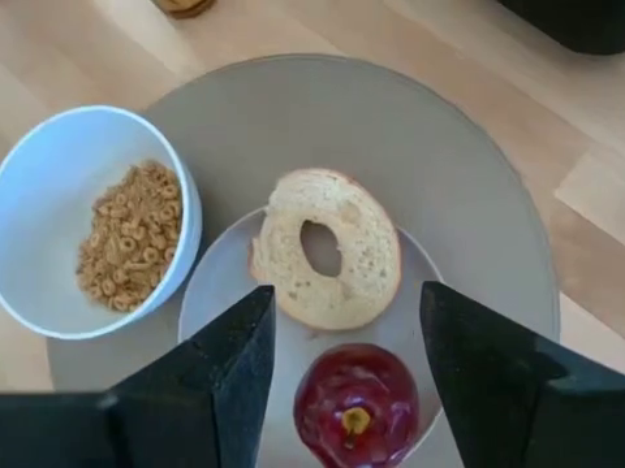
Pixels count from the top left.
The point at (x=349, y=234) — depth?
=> ~26 centimetres
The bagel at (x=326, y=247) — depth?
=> ~28 centimetres
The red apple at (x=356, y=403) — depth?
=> ~20 centimetres
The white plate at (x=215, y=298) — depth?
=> ~30 centimetres
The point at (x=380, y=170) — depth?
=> ~30 centimetres
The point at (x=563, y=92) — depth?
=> ~28 centimetres
